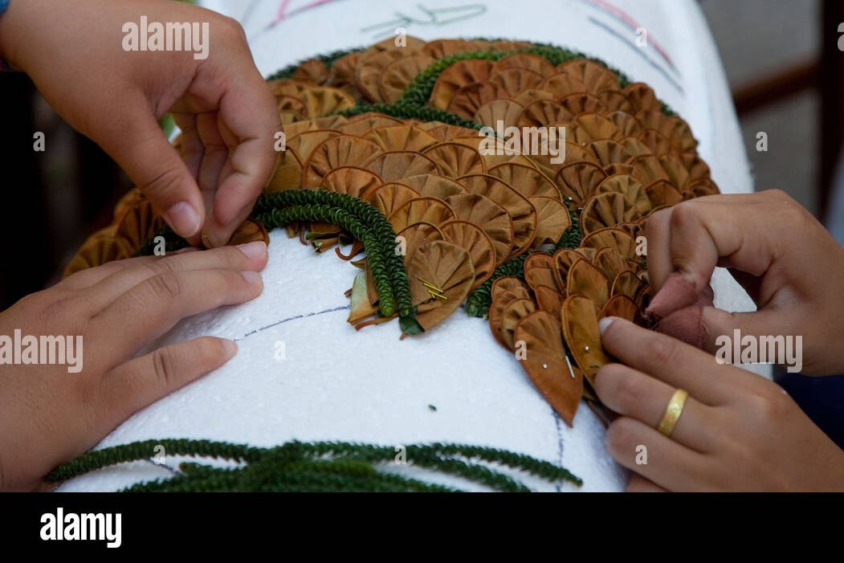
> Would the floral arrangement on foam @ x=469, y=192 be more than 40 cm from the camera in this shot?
yes
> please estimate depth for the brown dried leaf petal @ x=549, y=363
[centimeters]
58.4 cm
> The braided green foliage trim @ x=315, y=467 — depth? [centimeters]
54.7 cm
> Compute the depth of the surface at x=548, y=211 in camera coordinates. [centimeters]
63.7 cm
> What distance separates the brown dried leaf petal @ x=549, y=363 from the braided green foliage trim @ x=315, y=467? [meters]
0.096 m
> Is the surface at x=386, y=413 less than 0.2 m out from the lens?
no
